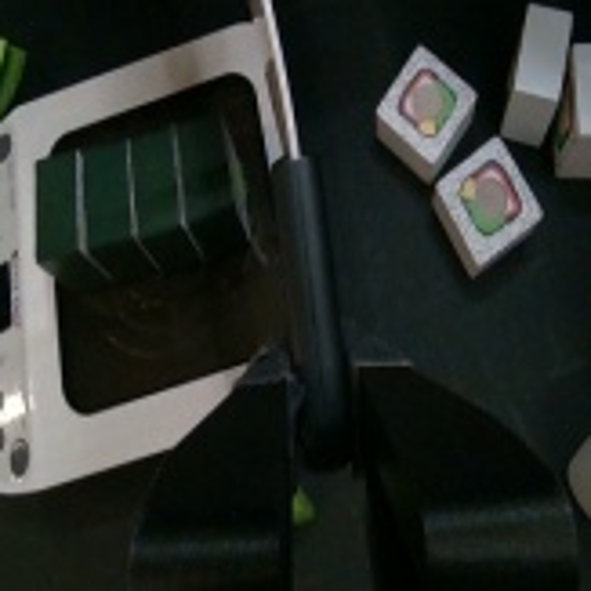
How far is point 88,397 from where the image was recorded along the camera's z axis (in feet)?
0.931

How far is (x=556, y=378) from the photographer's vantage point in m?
0.280

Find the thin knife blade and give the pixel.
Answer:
(273, 70)

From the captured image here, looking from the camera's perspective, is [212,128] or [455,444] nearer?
[455,444]

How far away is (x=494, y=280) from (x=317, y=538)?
0.133 m

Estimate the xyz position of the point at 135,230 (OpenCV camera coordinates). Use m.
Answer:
(-0.071, -0.022, 0.255)

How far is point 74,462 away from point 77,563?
5.0cm

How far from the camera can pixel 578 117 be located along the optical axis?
26.6 centimetres

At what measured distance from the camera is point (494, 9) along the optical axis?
32.5 cm

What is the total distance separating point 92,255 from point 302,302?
0.169m

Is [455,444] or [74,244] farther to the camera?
[74,244]

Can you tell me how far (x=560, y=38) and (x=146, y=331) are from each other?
23.2cm

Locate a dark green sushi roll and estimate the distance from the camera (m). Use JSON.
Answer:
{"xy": [164, 197], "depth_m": 0.256}

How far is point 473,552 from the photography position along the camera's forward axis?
0.072 meters

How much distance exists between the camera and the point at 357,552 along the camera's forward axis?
279 millimetres

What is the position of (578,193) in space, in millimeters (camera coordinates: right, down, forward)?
(149, -40, 297)

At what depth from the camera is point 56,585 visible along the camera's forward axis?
0.946ft

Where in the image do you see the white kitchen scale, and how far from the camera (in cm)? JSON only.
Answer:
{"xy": [56, 360], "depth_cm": 27.6}

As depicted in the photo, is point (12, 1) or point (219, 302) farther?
point (12, 1)

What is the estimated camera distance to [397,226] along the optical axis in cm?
30.6
